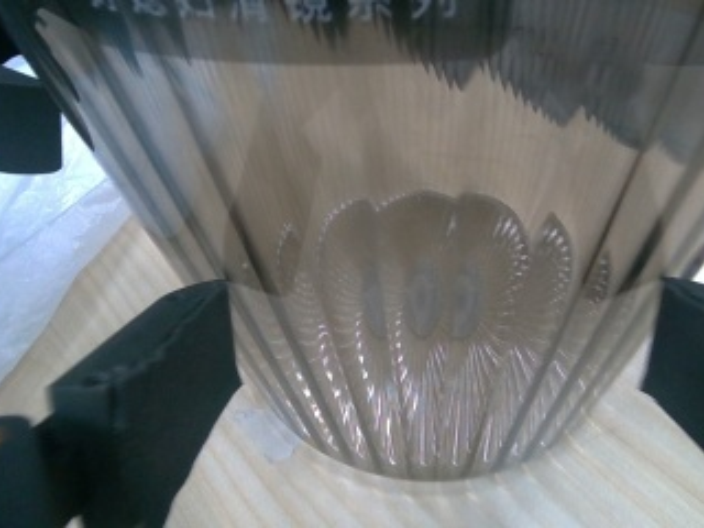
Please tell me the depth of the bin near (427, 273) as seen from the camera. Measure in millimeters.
80
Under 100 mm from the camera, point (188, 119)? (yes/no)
Yes.
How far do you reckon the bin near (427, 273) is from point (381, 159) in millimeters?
23
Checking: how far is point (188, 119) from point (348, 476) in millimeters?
148
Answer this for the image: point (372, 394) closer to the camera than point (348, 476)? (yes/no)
Yes.
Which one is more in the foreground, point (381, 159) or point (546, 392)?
point (381, 159)
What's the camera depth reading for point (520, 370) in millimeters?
101
